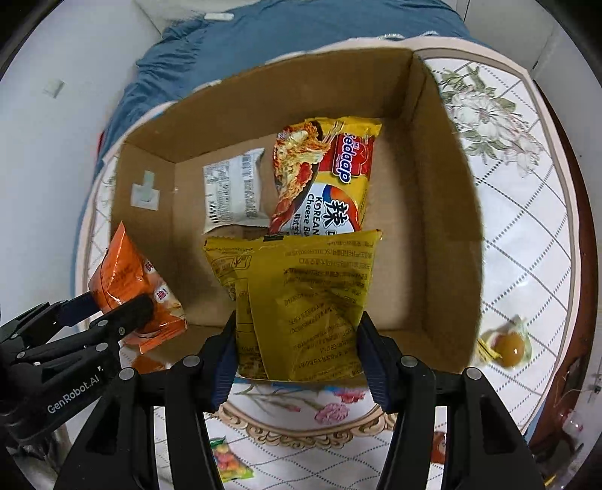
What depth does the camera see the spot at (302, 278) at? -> 94 mm.
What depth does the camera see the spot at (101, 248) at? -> 322 mm.
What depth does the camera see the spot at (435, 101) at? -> 133 mm.
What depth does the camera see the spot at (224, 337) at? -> 90 mm.
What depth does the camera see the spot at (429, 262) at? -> 216 mm.
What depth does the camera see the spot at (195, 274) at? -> 302 mm.
